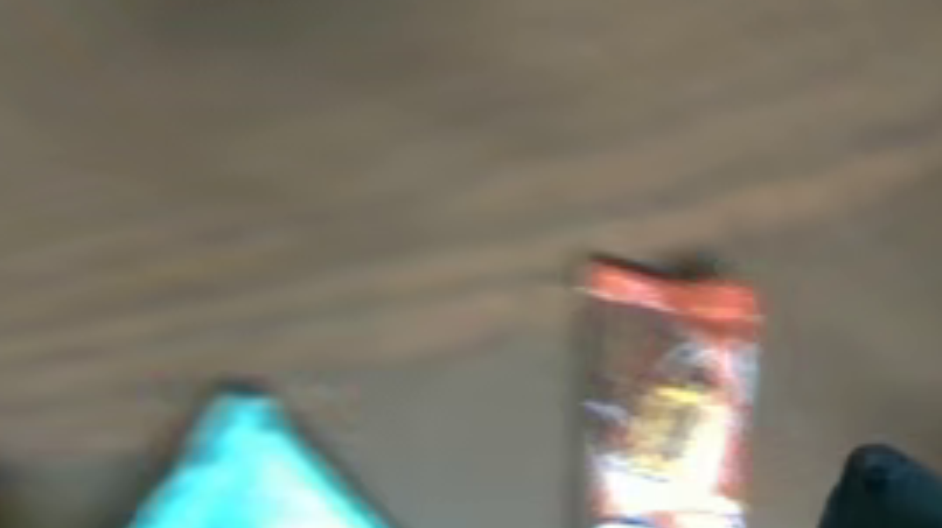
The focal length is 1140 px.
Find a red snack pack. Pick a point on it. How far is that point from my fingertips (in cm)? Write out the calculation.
Where the fingertips would meet: at (358, 508), depth ~ 9.5 cm
Red snack pack: at (667, 326), depth ~ 37.0 cm
Ahead = object depth - fingertip depth = 37.0 - 9.5 = 27.5 cm
Right of the fingertips ~ 9.8 cm
Down from the fingertips ~ 3.8 cm
Distance = sqrt(ahead**2 + right**2 + down**2) = sqrt(27.5**2 + 9.8**2 + 3.8**2) = 29.4 cm
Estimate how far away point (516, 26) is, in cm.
39.9
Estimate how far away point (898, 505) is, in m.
0.084
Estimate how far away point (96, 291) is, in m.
0.353
